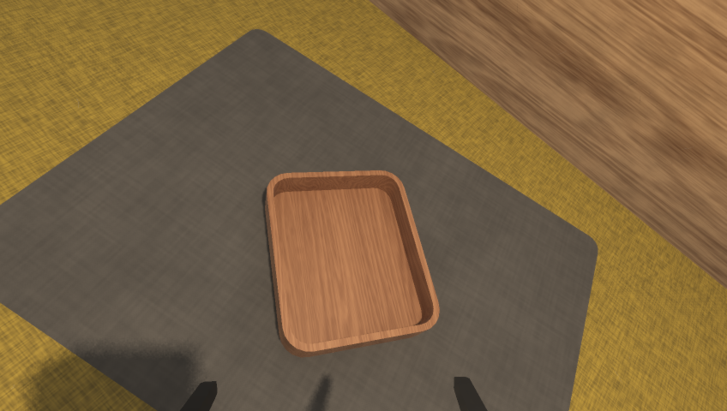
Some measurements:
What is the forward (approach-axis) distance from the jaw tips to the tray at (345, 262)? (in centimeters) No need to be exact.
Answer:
24 centimeters
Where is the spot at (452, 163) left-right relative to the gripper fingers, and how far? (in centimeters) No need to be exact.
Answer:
13 centimeters to the right
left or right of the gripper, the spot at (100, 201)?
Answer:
Left
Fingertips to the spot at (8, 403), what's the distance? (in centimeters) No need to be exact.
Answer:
28 centimeters
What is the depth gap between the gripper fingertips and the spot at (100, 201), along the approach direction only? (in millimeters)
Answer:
222 millimeters
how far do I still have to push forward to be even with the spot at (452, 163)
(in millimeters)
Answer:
370 millimeters
